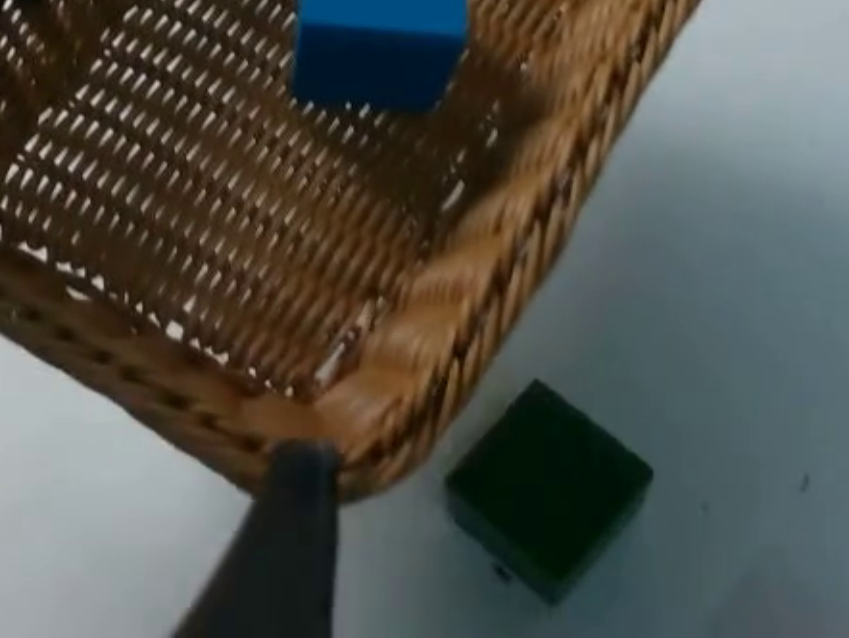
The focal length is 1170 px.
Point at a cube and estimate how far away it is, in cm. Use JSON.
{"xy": [548, 489], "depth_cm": 38.4}
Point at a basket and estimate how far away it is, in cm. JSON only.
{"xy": [91, 166], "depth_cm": 35.6}
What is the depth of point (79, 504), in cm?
45.4
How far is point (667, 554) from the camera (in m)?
0.419
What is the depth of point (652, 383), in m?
0.448
